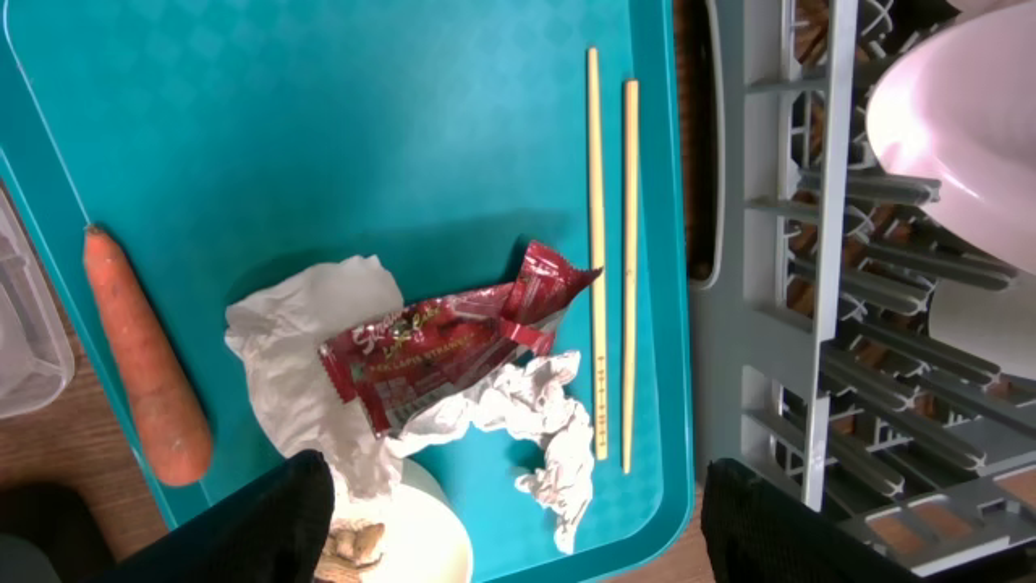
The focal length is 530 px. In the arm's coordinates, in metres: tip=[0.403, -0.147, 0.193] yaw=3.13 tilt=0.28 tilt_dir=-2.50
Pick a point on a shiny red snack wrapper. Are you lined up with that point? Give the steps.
Shiny red snack wrapper: pixel (411, 357)
Where the gripper would land: (435, 255)
Gap right in the image ≈ -0.016 m
Gap up in the image ≈ -0.043 m
Image right, in the arm's axes = (cos(yaw), sin(yaw)) = (cos(3.13), sin(3.13)) = (-1.000, 0.012)
Image up, in the arm's axes = (-sin(yaw), cos(yaw)) = (-0.012, -1.000)
Move = gap right × image right + gap up × image up = -0.016 × (-1.000, 0.012) + (-0.043) × (-0.012, -1.000) = (0.017, 0.043) m
New position = tip + move = (0.403, -0.147) + (0.017, 0.043) = (0.420, -0.104) m
Length of the move = √(0.017² + 0.043²) = 0.046 m
Lined up (within 0.02 m)? 0.046 ≥ 0.02, so no
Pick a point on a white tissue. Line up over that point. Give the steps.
White tissue: pixel (329, 298)
Where the gripper would land: (435, 255)
Gap right in the image ≈ -0.054 m
Gap up in the image ≈ -0.017 m
Image right, in the arm's axes = (cos(yaw), sin(yaw)) = (cos(3.13), sin(3.13)) = (-1.000, 0.012)
Image up, in the arm's axes = (-sin(yaw), cos(yaw)) = (-0.012, -1.000)
Move = gap right × image right + gap up × image up = -0.054 × (-1.000, 0.012) + (-0.017) × (-0.012, -1.000) = (0.054, 0.016) m
New position = tip + move = (0.403, -0.147) + (0.054, 0.016) = (0.457, -0.131) m
Length of the move = √(0.054² + 0.016²) = 0.056 m
Lined up before moving (within 0.02 m)? 0.056 ≥ 0.02, so no
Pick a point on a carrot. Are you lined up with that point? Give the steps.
Carrot: pixel (170, 423)
Where the gripper would land: (435, 255)
Gap right in the image ≈ -0.130 m
Gap up in the image ≈ -0.072 m
Image right, in the arm's axes = (cos(yaw), sin(yaw)) = (cos(3.13), sin(3.13)) = (-1.000, 0.012)
Image up, in the arm's axes = (-sin(yaw), cos(yaw)) = (-0.012, -1.000)
Move = gap right × image right + gap up × image up = -0.130 × (-1.000, 0.012) + (-0.072) × (-0.012, -1.000) = (0.131, 0.070) m
New position = tip + move = (0.403, -0.147) + (0.131, 0.070) = (0.534, -0.077) m
Length of the move = √(0.131² + 0.070²) = 0.149 m
Lined up (within 0.02 m)? 0.149 ≥ 0.02, so no
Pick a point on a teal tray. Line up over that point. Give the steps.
Teal tray: pixel (279, 135)
Where the gripper would land: (435, 255)
Gap right in the image ≈ -0.071 m
Gap up in the image ≈ 0.060 m
Image right, in the arm's axes = (cos(yaw), sin(yaw)) = (cos(3.13), sin(3.13)) = (-1.000, 0.012)
Image up, in the arm's axes = (-sin(yaw), cos(yaw)) = (-0.012, -1.000)
Move = gap right × image right + gap up × image up = -0.071 × (-1.000, 0.012) + 0.060 × (-0.012, -1.000) = (0.070, -0.061) m
New position = tip + move = (0.403, -0.147) + (0.070, -0.061) = (0.473, -0.208) m
Length of the move = √(0.070² + (-0.061)²) = 0.093 m
Lined up before moving (within 0.02 m)? 0.093 ≥ 0.02, so no
